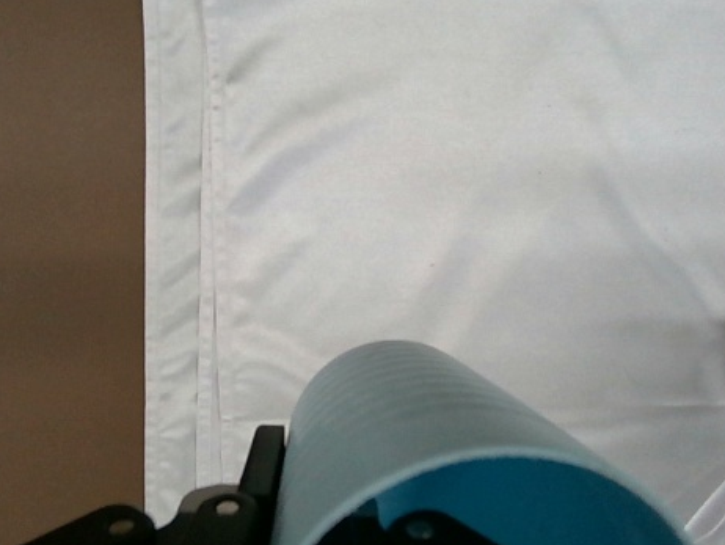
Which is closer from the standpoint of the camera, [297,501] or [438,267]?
[297,501]

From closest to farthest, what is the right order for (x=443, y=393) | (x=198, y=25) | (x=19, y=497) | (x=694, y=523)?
(x=443, y=393)
(x=198, y=25)
(x=19, y=497)
(x=694, y=523)

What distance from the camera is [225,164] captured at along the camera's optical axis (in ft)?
1.421

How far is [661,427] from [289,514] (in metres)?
0.458

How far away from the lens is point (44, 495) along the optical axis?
483 millimetres

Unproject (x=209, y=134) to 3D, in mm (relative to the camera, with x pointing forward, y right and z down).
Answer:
(429, -110, -100)

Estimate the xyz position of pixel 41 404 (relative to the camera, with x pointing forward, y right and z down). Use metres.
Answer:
(0.467, -0.253, 0.104)

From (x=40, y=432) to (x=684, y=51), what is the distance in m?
0.563

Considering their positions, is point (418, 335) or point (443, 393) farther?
point (418, 335)

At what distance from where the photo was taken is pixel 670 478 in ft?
1.661

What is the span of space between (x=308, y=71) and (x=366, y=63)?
0.136 ft

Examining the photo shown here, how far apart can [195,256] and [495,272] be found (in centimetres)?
22.5

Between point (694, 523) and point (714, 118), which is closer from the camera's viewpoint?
point (714, 118)

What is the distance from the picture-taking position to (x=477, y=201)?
17.77 inches

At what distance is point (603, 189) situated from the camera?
455mm

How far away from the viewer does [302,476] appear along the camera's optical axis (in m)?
0.132

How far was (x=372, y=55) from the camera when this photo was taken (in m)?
0.425

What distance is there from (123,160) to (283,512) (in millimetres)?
373

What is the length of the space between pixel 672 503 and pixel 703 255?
204mm

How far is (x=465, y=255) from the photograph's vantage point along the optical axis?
45.9 centimetres

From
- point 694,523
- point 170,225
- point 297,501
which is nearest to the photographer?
point 297,501

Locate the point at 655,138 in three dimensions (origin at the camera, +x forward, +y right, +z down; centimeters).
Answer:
(44.9, 21.2, -9.7)

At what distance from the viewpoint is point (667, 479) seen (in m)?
0.507
